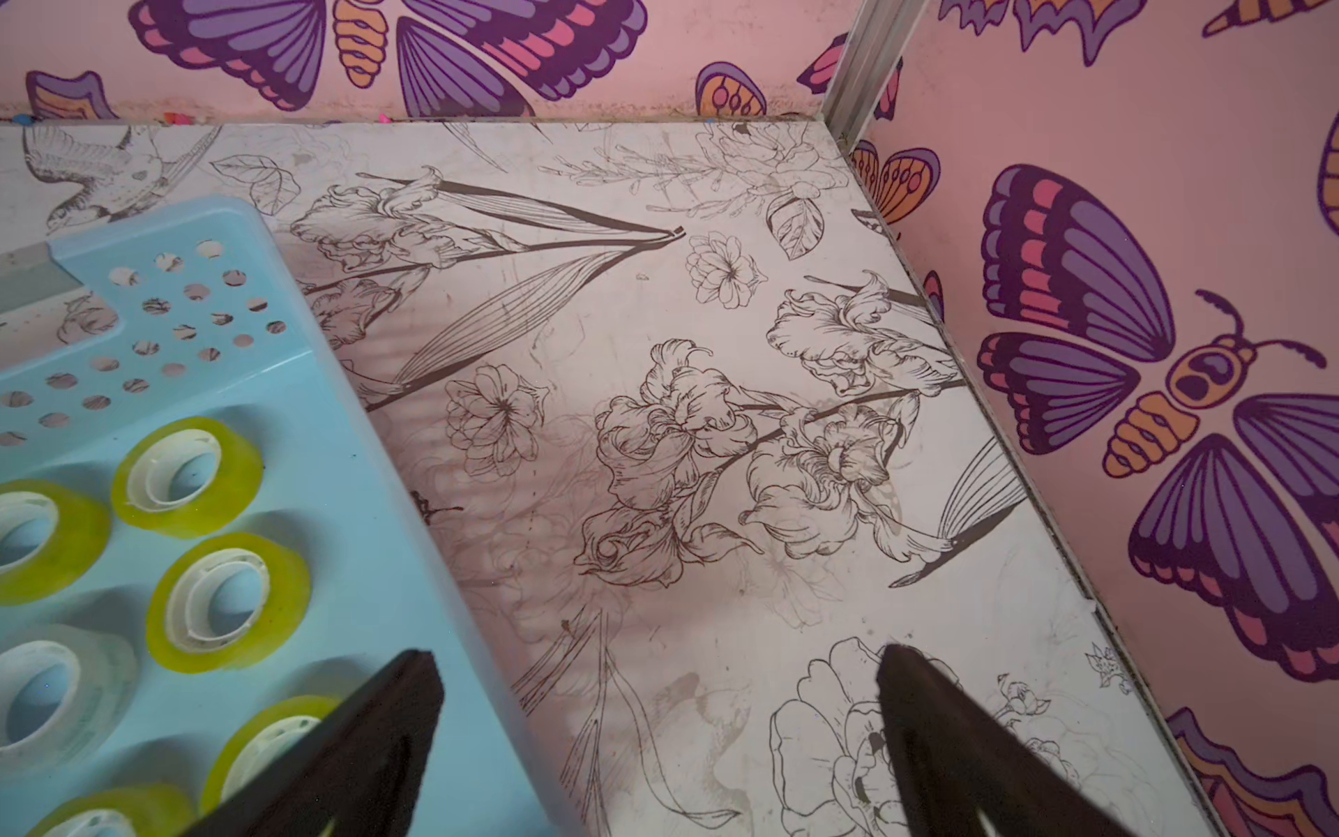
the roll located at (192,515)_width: 52 mm
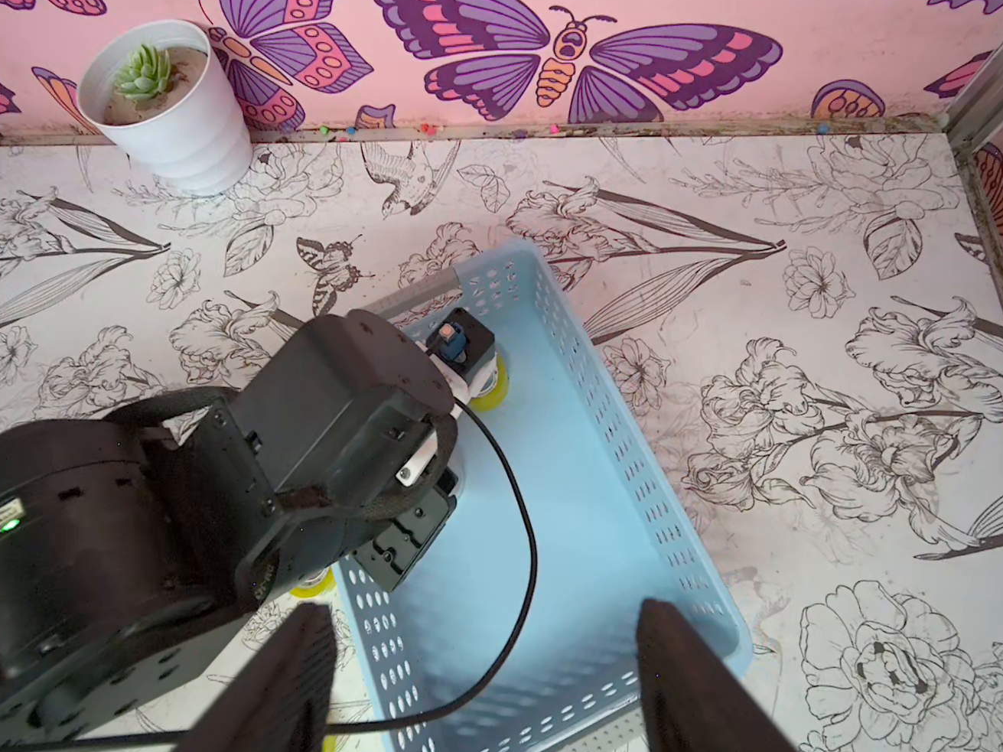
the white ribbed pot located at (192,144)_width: 115 mm
